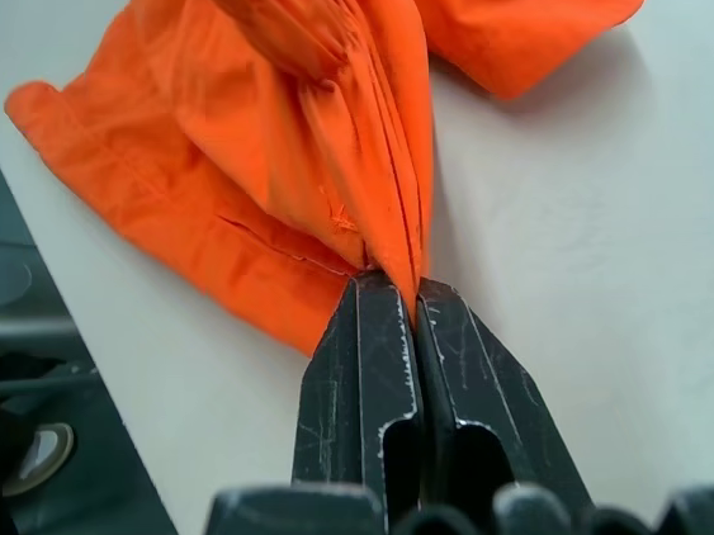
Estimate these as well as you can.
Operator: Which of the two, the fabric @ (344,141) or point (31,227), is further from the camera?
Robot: point (31,227)
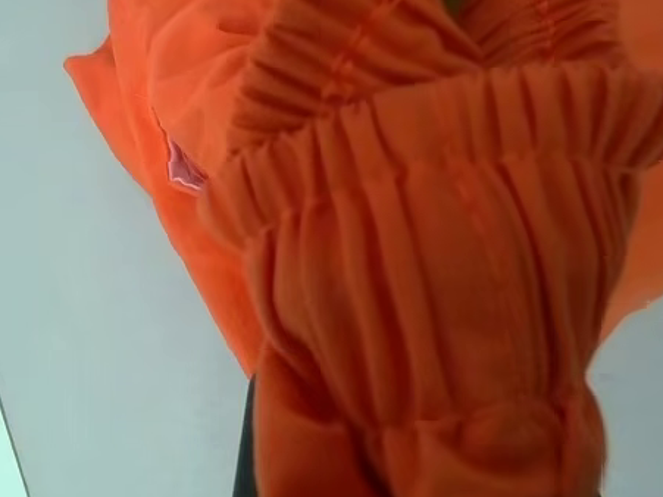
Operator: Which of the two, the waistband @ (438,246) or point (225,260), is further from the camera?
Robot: point (225,260)
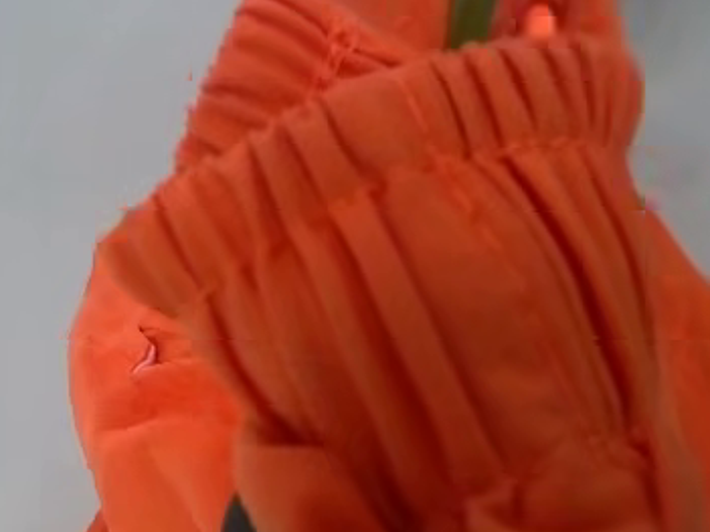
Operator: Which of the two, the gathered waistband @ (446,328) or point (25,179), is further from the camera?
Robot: point (25,179)
